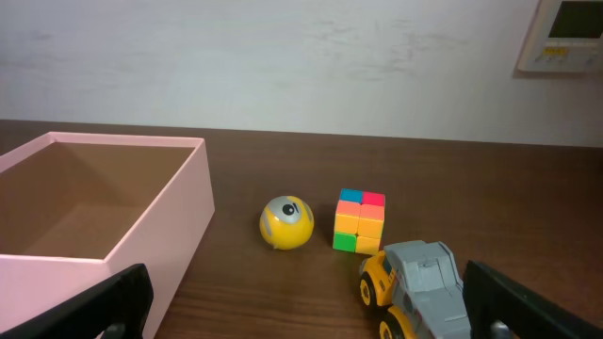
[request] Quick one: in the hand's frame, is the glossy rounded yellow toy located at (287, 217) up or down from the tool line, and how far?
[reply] down by 10.0 centimeters
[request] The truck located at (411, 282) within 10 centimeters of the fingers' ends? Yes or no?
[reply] no
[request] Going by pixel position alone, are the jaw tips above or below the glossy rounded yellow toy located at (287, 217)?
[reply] below
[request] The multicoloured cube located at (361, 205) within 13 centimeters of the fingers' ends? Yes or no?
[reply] no
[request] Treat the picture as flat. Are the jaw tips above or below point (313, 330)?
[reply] above
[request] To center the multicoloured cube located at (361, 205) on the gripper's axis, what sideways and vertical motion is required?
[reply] right by 6.5 centimeters and down by 10.1 centimeters
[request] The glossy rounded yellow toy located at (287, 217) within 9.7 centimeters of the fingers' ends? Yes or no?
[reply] no
